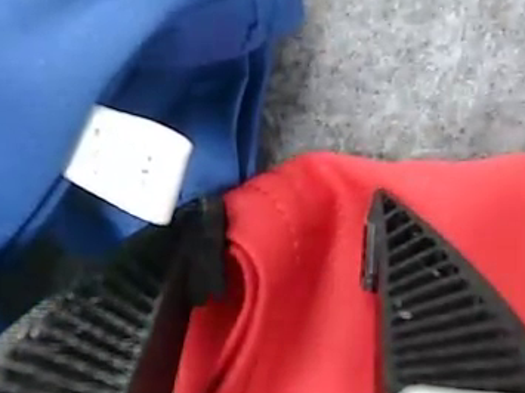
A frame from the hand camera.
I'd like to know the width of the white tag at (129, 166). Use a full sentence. The white tag at (129, 166) measures 1.6 cm across.
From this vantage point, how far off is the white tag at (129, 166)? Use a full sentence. The camera sees the white tag at (129, 166) at a depth of 9.2 cm.
